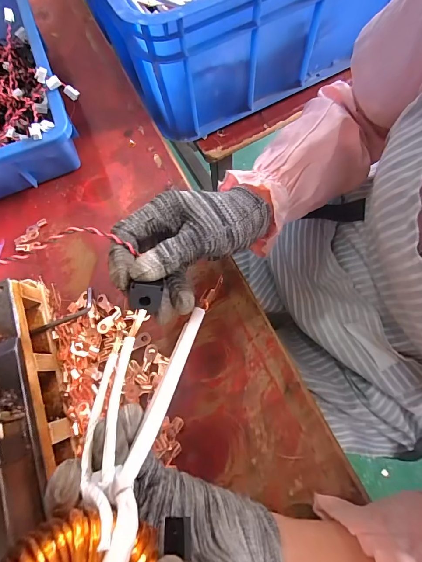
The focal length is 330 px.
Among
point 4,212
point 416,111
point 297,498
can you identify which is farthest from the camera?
point 4,212

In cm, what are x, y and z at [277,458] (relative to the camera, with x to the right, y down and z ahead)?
(5.5, 14.0, 30.5)

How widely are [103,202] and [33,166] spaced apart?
3.24 inches

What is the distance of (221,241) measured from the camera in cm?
23.6

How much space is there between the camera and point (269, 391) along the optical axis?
0.314m

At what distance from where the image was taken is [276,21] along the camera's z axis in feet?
1.037

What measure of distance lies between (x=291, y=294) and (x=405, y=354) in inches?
5.24

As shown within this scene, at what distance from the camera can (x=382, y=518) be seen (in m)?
0.258

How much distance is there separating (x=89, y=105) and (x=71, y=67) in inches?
3.48

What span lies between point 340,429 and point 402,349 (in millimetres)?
123

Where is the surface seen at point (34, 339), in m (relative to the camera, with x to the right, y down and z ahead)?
(-0.164, 0.048, 0.320)

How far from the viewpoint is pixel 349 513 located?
26.3cm

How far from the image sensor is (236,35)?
1.024 feet

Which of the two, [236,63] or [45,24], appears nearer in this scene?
[236,63]

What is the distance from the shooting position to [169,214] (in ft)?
0.775

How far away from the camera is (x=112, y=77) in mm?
415

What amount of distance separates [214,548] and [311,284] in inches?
11.16

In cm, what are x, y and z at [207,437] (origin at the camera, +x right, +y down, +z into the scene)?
(-0.3, 12.6, 31.0)

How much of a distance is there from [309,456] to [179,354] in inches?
5.91

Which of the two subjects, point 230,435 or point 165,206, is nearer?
point 165,206

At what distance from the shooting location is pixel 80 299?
34.1 centimetres

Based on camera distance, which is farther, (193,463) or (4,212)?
(4,212)

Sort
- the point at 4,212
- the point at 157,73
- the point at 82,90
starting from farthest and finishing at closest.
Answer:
1. the point at 82,90
2. the point at 4,212
3. the point at 157,73
